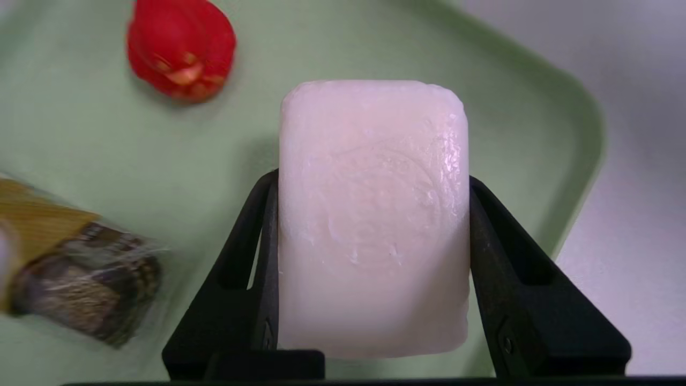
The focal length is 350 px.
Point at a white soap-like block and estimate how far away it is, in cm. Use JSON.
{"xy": [372, 214], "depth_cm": 11.0}
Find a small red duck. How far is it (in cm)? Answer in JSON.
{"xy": [181, 49], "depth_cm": 12.7}
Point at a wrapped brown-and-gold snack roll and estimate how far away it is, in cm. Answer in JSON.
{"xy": [86, 290], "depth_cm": 12.0}
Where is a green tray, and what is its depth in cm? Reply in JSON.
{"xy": [509, 107], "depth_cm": 17.0}
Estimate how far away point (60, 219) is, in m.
0.133
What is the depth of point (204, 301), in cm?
8.1
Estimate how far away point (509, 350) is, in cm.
8.4
